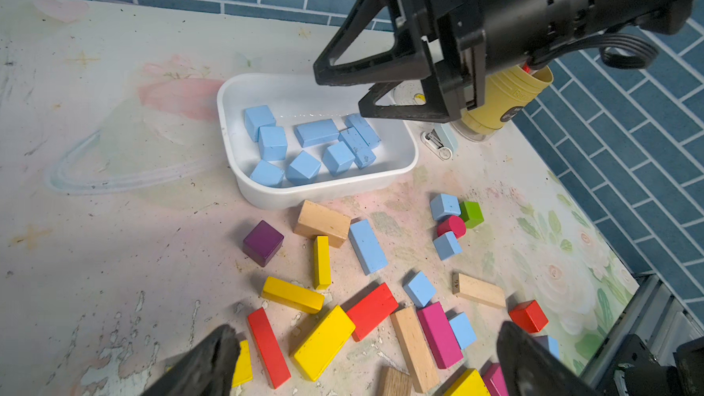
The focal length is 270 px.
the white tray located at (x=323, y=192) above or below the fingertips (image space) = above
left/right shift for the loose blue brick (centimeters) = right: 0.2
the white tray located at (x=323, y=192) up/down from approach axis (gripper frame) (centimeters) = down: 7.0
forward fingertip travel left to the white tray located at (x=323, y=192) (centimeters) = 20.7
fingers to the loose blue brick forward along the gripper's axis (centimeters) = 19.2
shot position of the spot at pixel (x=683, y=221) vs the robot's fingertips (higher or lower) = higher
